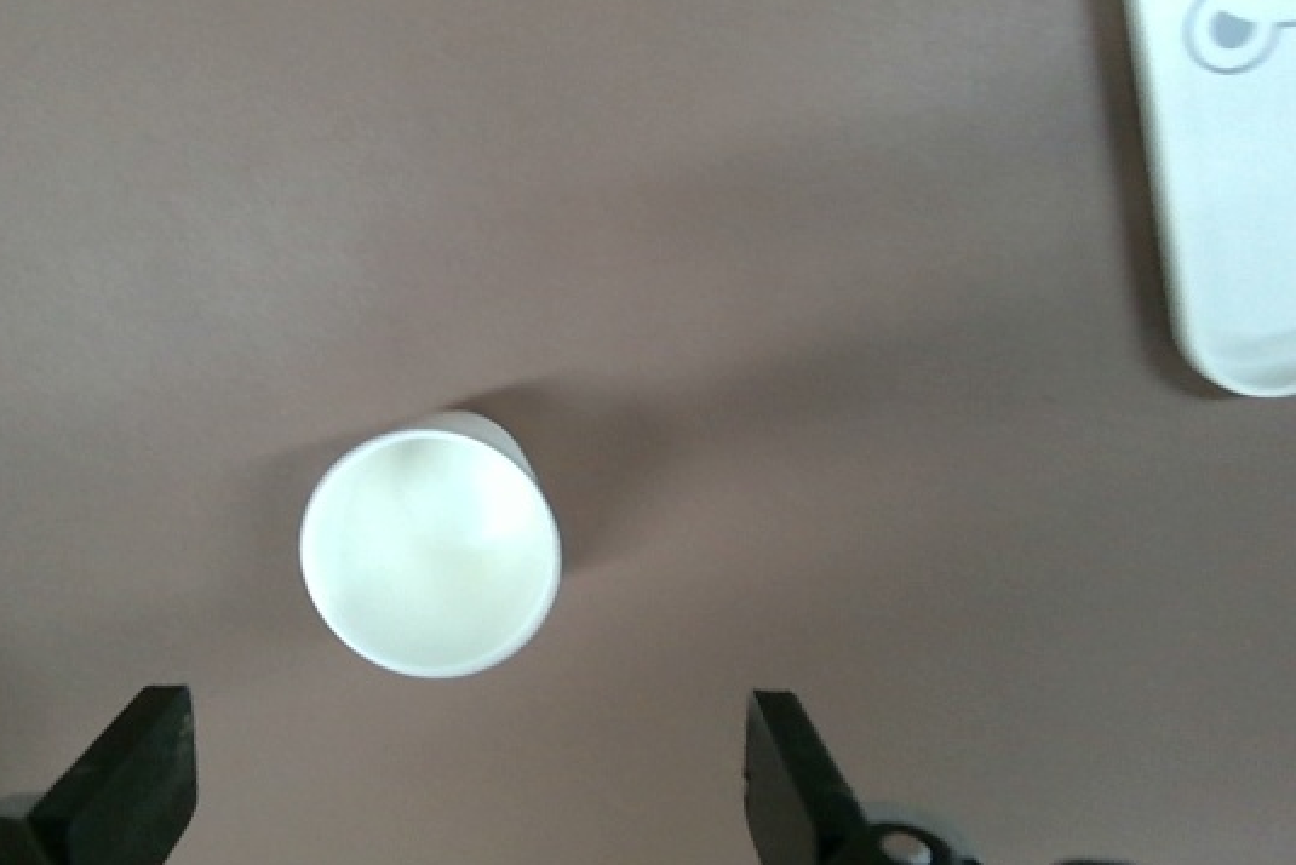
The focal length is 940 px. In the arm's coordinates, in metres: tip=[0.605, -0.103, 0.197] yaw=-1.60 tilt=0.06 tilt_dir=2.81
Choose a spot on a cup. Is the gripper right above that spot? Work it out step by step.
Cup: pixel (427, 551)
Where the gripper would land: (510, 475)
Error right in the image ≈ -0.033 m
Error up in the image ≈ -0.029 m
Image right, in the arm's axes = (cos(yaw), sin(yaw)) = (cos(-1.60), sin(-1.60)) = (-0.029, -1.000)
Image up, in the arm's axes = (-sin(yaw), cos(yaw)) = (1.000, -0.029)
Move = error right × image right + error up × image up = -0.033 × (-0.029, -1.000) + (-0.029) × (1.000, -0.029) = (-0.028, 0.034) m
Goal = tip + move = (0.605, -0.103) + (-0.028, 0.034) = (0.577, -0.069) m
Length of the move = √((-0.028)² + 0.034²) = 0.044 m
Lined up (within 0.02 m)? 0.044 ≥ 0.02, so no
